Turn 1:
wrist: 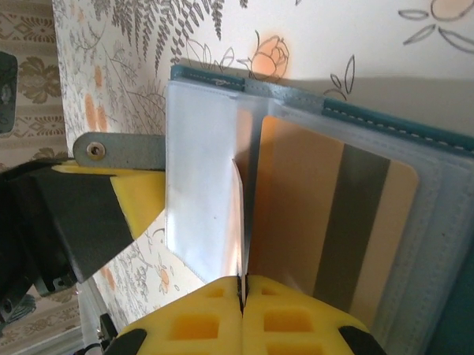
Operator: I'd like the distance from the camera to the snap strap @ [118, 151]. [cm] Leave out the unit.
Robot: 16.2
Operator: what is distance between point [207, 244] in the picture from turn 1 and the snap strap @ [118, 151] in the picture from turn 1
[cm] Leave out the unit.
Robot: 6.9
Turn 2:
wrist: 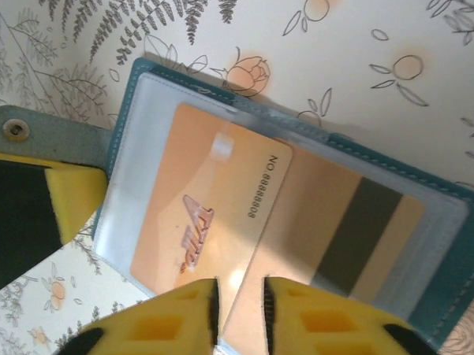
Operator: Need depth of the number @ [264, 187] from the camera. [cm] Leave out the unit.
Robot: 11.4
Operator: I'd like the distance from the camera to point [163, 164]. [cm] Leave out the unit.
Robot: 13.4
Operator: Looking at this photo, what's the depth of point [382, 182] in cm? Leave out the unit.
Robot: 9.8
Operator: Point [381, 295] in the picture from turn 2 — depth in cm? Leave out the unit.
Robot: 10.1
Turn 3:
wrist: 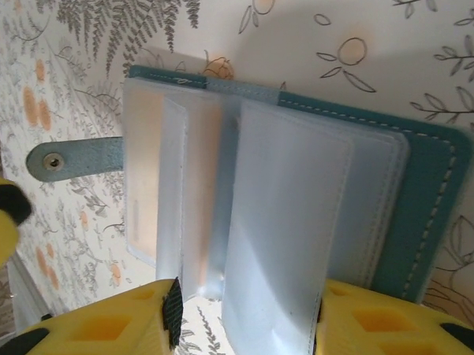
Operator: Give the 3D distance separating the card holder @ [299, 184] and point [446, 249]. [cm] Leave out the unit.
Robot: 4.6
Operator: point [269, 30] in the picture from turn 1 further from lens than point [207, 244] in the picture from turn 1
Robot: Nope
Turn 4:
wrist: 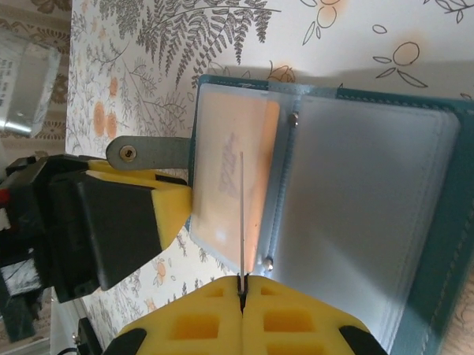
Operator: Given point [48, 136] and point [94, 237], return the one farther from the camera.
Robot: point [48, 136]
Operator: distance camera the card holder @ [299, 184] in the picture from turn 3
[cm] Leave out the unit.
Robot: 8.2
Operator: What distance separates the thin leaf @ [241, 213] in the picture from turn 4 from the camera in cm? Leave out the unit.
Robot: 15.4
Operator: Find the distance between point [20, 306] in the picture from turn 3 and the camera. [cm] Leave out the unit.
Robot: 55.2
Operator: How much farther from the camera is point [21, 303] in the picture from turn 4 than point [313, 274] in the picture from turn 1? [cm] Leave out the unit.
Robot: 2.7
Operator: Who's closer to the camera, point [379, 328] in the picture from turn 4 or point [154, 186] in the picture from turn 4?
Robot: point [379, 328] in the picture from turn 4
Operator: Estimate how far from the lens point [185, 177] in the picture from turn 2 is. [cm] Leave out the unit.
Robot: 12.9
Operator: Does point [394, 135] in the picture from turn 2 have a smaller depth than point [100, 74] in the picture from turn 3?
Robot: Yep
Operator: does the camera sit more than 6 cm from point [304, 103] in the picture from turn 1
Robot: Yep
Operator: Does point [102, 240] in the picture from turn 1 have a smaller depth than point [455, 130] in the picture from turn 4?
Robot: Nope
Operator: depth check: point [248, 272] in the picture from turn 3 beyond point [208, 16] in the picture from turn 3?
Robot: Nope
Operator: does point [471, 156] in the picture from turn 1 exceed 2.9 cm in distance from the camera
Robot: Yep
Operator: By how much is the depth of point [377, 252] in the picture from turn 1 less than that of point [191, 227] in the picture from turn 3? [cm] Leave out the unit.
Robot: 4.2
